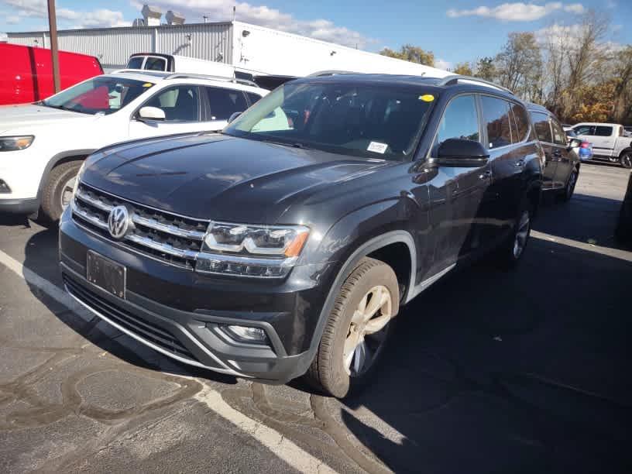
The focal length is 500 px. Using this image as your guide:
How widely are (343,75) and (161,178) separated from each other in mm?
2209

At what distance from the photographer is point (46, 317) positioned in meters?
3.65

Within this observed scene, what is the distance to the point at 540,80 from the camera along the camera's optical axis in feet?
172

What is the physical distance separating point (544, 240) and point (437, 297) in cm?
354

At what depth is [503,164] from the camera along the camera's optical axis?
4.46 meters

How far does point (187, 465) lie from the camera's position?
2.34 meters

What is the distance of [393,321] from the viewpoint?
3215 millimetres

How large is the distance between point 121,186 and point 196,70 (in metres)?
13.5

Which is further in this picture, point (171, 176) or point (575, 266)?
point (575, 266)

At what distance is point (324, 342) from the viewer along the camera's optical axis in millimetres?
2576

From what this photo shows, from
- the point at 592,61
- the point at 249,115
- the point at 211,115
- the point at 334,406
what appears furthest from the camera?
the point at 592,61

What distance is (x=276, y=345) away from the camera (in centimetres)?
231

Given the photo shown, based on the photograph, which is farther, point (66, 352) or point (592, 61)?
point (592, 61)

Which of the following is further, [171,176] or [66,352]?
[66,352]

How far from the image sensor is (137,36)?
87.9 feet

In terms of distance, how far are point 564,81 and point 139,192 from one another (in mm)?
54898

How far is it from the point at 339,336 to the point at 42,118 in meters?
4.44

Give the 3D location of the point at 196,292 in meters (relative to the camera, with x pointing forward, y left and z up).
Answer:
(2.28, 0.54, -0.25)

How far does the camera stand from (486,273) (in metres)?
5.69

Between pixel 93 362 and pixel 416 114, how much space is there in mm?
2651

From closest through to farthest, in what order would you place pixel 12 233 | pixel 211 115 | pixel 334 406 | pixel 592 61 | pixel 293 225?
pixel 293 225
pixel 334 406
pixel 12 233
pixel 211 115
pixel 592 61

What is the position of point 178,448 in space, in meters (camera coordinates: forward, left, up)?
(2.44, 0.67, -1.02)

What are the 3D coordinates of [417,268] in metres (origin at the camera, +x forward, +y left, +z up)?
(3.21, -0.64, -0.20)
